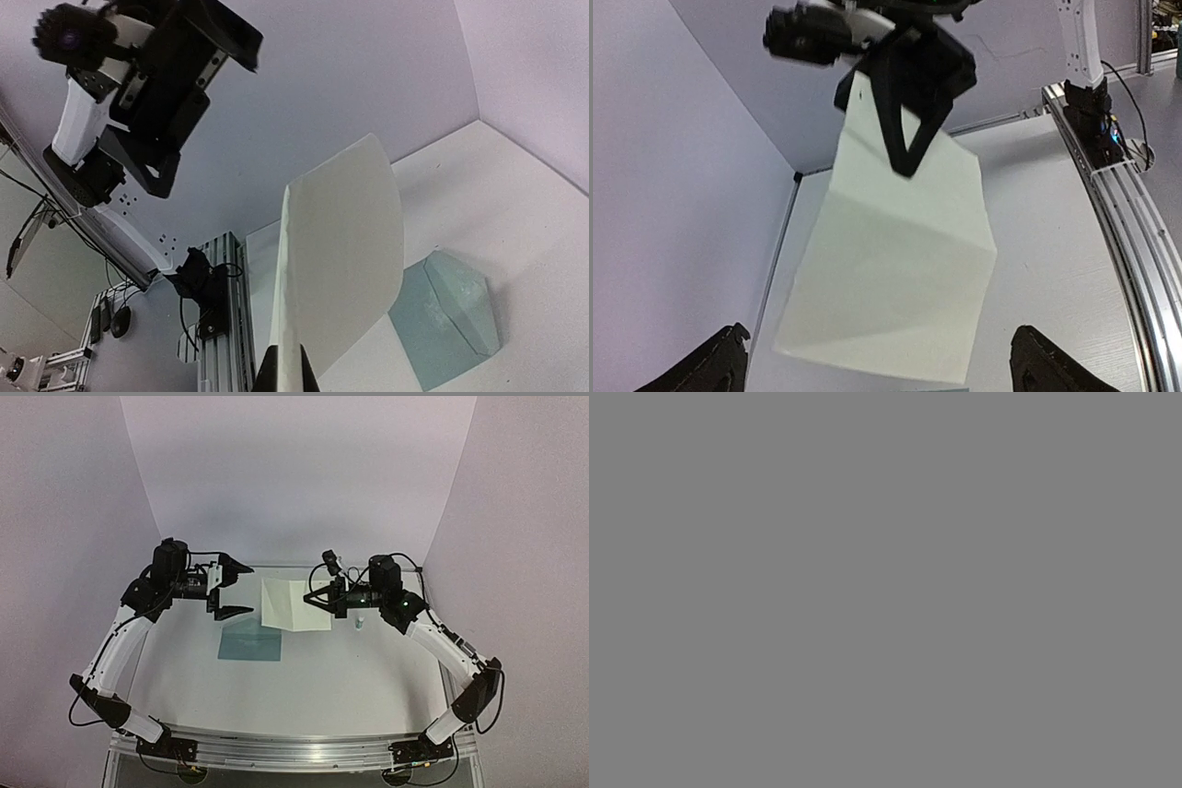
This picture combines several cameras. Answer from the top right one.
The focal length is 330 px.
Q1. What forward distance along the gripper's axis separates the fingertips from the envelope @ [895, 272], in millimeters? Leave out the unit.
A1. 77

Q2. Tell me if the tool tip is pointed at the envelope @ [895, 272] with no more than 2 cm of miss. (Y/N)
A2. N.

